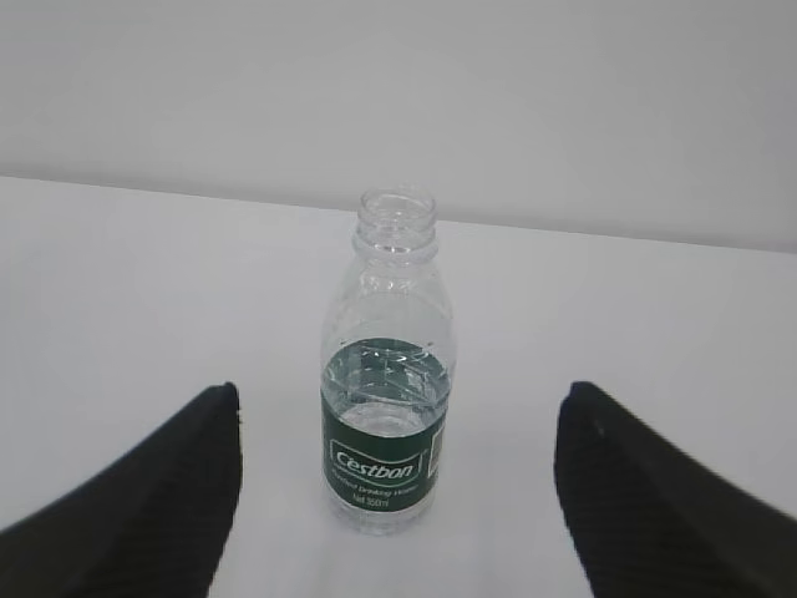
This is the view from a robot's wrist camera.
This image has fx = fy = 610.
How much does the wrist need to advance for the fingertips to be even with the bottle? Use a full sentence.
Looking down the gripper's axis, the fingertips are behind the bottle by 10.7 centimeters.

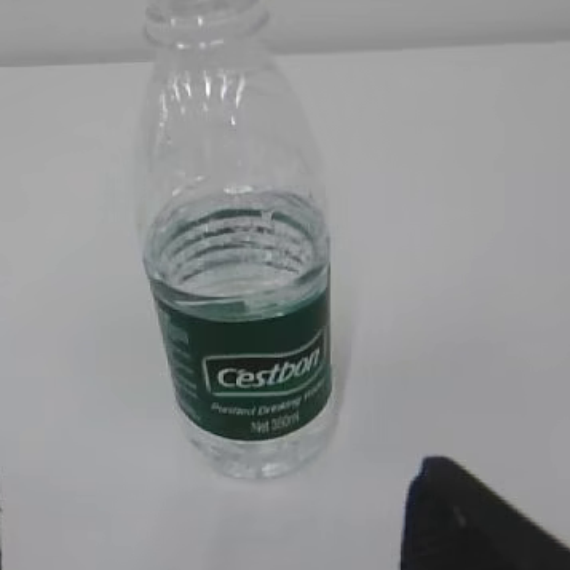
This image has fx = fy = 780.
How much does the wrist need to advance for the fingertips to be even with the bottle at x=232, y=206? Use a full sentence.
Looking down the gripper's axis, the fingertips are behind the bottle at x=232, y=206 by 11.6 centimeters.

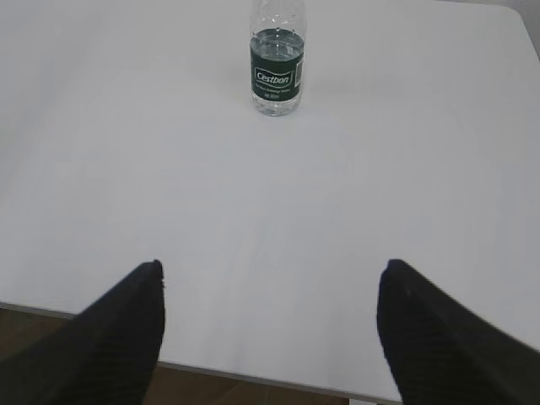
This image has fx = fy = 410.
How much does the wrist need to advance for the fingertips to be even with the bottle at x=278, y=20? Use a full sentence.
Looking down the gripper's axis, the fingertips are behind the bottle by 33.6 centimeters.

